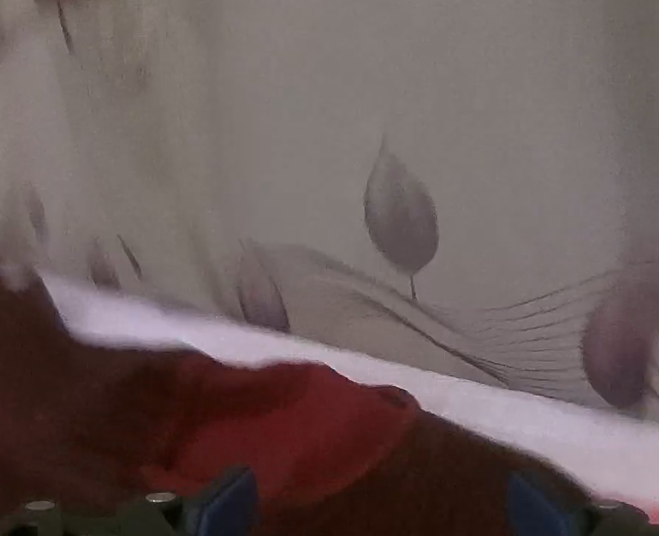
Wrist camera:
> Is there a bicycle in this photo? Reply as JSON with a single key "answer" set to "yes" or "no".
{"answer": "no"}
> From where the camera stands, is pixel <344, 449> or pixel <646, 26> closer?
pixel <646, 26>
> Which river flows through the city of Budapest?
The Danube flows through Budapest.
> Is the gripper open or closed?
The gripper is open.
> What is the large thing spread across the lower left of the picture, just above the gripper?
A dark reddish-brown piece of fabric
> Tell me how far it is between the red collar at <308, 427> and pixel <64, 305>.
approximately 44.7 centimeters
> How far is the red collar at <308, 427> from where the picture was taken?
approximately 32.6 centimeters
